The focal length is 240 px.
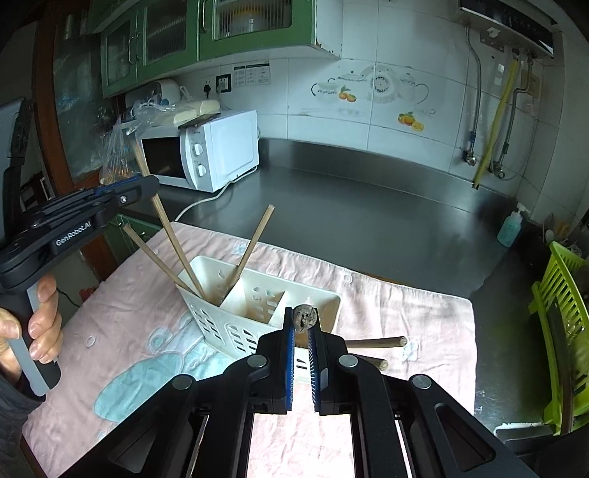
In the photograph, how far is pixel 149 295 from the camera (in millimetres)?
416

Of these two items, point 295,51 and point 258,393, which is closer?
point 258,393

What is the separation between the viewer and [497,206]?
0.69 meters

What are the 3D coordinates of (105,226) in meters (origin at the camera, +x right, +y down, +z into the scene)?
(-0.110, -0.009, 0.108)

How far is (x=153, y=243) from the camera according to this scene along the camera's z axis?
553 mm

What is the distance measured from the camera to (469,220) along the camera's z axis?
0.72 meters

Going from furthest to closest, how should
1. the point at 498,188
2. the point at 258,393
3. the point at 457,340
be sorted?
1. the point at 498,188
2. the point at 457,340
3. the point at 258,393

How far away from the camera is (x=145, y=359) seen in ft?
1.00

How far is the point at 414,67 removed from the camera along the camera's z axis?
1.943 feet

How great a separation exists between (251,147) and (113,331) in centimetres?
79.0

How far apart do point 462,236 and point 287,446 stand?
73.9 cm

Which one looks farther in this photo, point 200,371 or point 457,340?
point 457,340

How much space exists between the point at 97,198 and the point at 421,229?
0.73 m

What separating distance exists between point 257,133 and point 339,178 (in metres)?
0.41

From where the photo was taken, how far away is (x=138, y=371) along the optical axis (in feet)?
0.94

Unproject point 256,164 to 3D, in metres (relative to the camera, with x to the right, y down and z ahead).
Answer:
(-0.159, -0.315, 0.968)

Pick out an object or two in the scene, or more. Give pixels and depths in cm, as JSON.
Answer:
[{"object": "smooth white plastic caddy", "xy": [259, 301], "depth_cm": 30.1}]

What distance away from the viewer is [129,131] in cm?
71.6
